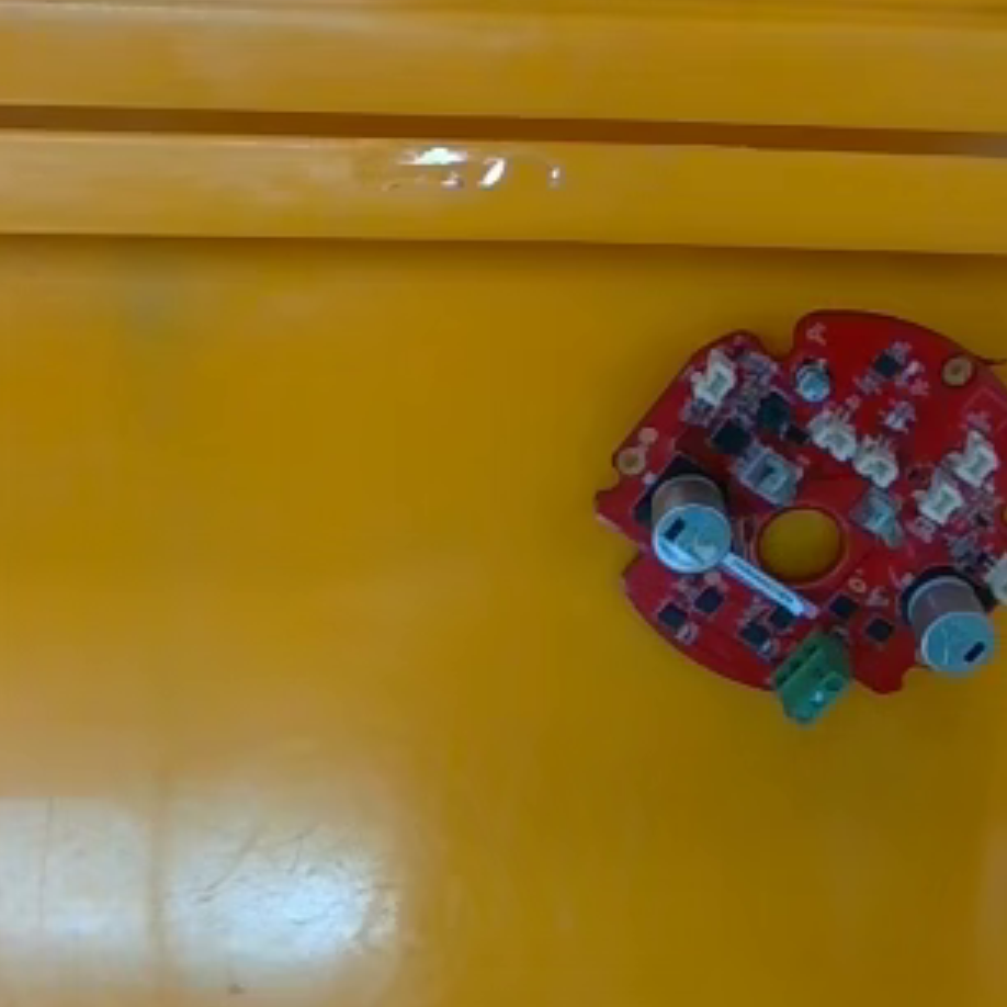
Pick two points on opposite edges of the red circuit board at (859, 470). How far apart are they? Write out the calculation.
Real size ≈ 9.1 cm
Edges: (658, 630), (991, 366)
Size in the image = sqrt((991 - 658)^2 + (630 - 366)^2) = 425 px
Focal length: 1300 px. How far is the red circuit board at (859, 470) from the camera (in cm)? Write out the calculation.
Distance from the camera = focal length * real size / size in the image = 1300 * 9.1 / 425 = 27.8 cm
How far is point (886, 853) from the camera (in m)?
0.320
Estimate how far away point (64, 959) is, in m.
0.310
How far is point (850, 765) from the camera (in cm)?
31.0
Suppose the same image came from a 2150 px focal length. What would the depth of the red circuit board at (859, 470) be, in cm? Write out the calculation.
Distance from the camera = focal length * real size / size in the image = 2150 * 9.1 / 425 = 46.0 cm
